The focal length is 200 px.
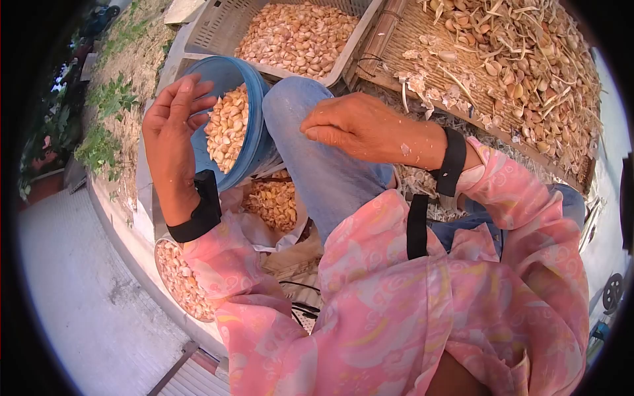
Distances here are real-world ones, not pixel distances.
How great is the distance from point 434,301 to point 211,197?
0.278 metres

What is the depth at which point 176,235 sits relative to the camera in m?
0.173

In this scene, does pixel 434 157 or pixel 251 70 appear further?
pixel 251 70

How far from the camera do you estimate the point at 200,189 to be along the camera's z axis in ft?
0.709

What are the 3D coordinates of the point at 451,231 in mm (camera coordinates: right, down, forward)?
(211, 49, 305)

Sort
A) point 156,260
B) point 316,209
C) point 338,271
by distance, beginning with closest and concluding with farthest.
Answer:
1. point 338,271
2. point 316,209
3. point 156,260

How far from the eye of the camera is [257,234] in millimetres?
600

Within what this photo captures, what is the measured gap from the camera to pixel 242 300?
0.754 feet

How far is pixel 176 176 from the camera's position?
148mm

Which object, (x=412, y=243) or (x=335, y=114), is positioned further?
(x=412, y=243)

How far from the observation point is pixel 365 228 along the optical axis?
1.067ft

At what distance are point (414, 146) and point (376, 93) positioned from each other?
52.4 cm

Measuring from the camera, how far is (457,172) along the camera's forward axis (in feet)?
0.545

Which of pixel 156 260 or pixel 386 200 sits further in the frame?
pixel 156 260

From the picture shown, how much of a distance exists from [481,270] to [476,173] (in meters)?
0.117

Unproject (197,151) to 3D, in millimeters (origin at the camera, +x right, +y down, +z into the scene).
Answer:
(-392, -155, 495)

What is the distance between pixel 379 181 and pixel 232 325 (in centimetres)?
32.5

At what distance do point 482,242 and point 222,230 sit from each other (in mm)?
368

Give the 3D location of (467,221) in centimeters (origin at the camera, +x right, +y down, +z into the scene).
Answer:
(25.9, 3.4, 31.6)

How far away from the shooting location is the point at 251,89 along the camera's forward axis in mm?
297

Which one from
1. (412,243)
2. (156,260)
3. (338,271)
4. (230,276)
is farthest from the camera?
(156,260)

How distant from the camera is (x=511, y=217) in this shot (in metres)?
0.165

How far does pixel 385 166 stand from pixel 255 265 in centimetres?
36.7
